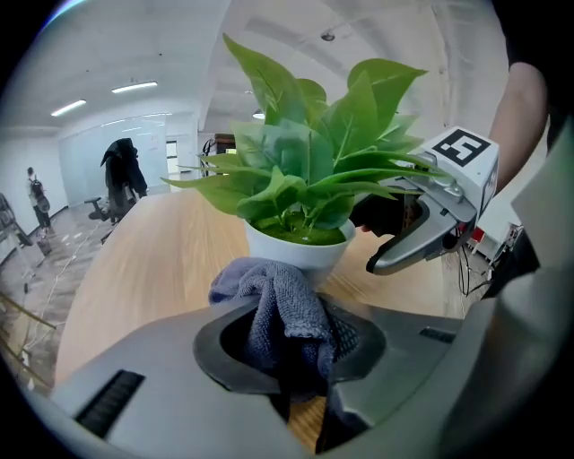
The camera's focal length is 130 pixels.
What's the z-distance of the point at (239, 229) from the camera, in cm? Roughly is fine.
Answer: 31 centimeters
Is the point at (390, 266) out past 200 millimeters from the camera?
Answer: no
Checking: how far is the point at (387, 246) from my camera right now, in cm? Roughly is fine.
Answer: 10 centimeters
